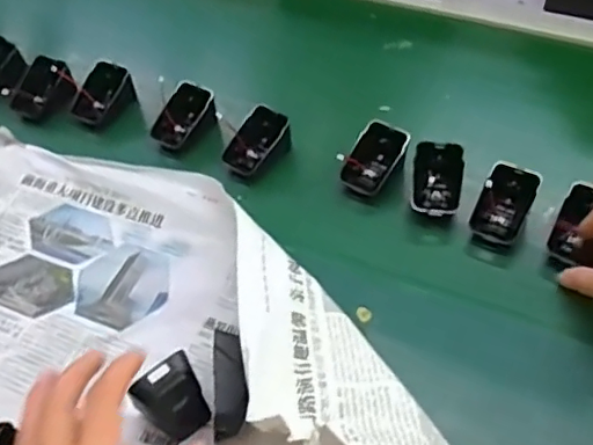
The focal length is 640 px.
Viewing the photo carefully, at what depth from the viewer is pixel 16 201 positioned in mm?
603

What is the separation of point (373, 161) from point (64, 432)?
35.9cm

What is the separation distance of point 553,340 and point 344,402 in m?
0.177

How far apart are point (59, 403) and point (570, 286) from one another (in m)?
0.367

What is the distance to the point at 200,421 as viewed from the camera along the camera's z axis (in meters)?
0.454

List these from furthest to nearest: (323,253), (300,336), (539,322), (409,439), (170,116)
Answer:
(170,116) → (323,253) → (539,322) → (300,336) → (409,439)

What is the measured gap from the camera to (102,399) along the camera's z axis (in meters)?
0.353

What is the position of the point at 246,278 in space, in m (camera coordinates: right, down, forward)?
(-0.034, 0.039, 0.453)

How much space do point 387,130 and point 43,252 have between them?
1.054ft

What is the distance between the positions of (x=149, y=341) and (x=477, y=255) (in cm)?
27.6

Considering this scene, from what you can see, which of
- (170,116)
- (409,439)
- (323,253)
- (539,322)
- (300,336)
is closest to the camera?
(409,439)

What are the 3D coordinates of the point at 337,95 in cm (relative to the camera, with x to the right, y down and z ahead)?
(6.6, -20.1, 101.3)

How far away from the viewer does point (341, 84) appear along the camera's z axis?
0.994 metres

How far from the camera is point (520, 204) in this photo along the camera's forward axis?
0.535 metres

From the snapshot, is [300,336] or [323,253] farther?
[323,253]

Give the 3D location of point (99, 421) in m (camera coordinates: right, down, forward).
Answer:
(-0.101, 0.102, 0.345)

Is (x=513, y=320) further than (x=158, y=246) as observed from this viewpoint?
No

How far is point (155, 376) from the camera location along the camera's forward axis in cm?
41.9

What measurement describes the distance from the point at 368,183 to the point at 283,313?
0.652ft

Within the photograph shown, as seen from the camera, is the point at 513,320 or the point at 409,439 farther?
the point at 513,320

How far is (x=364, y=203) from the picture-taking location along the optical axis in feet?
1.978

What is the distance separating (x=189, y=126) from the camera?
65.3 cm

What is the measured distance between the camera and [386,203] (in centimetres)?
60.2
